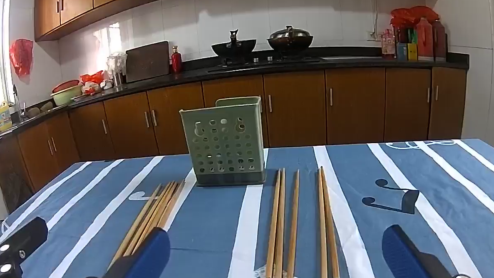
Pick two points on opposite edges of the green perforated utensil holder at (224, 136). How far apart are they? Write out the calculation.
Real size ≈ 12.9 cm
Edges: (187, 144), (262, 139)
Size in pixels = √((262 − 187)² + (144 − 139)²) = 75 px
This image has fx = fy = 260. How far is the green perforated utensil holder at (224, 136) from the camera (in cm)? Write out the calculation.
Distance = focal length × real size / size in pixels = 260 × 12.9 / 75 = 44.7 cm
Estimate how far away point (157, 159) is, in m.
0.58
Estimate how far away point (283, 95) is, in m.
1.54
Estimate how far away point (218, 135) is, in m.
0.41
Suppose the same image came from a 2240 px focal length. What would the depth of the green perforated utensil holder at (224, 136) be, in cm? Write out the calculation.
Distance = focal length × real size / size in pixels = 2240 × 12.9 / 75 = 385.3 cm
